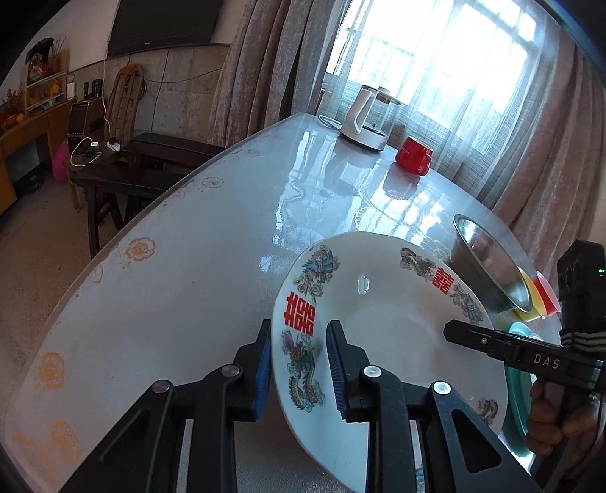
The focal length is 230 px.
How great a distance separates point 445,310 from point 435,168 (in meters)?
1.016

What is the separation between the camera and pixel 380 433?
0.160 ft

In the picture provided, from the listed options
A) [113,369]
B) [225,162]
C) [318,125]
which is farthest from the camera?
[318,125]

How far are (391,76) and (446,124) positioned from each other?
33.4 cm

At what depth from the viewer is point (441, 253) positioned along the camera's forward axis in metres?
0.289

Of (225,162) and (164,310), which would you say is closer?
(164,310)

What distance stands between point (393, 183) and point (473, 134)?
2.835ft

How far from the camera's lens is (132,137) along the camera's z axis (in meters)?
1.041

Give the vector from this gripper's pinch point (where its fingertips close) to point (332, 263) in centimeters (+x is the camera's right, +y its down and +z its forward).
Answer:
(2.1, -3.6, 2.6)

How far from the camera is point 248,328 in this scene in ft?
0.470

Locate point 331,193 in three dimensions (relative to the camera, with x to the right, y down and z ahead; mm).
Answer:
(41, -96, 300)

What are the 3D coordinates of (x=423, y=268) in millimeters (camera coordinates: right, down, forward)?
(108, 3, 186)

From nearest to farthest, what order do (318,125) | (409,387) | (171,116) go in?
(409,387), (318,125), (171,116)

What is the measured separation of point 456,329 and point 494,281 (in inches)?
3.59

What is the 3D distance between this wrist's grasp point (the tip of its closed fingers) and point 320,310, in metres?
0.015

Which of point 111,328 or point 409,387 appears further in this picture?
point 111,328

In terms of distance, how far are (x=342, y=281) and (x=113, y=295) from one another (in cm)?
16.5

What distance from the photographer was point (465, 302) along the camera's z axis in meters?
0.171

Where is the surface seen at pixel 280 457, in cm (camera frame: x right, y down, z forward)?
(-1.2, 10.5, 9.4)

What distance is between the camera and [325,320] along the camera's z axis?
13.9 cm

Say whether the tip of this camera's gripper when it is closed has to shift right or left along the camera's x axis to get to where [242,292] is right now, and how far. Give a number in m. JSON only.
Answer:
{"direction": "left", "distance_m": 0.041}

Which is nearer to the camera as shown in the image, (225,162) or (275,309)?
(275,309)

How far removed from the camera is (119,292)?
127 millimetres

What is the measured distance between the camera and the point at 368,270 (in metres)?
0.174

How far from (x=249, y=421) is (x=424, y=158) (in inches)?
24.77

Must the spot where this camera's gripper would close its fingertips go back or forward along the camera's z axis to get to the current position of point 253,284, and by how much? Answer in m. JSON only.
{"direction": "forward", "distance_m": 0.037}

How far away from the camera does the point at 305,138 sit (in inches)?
17.76
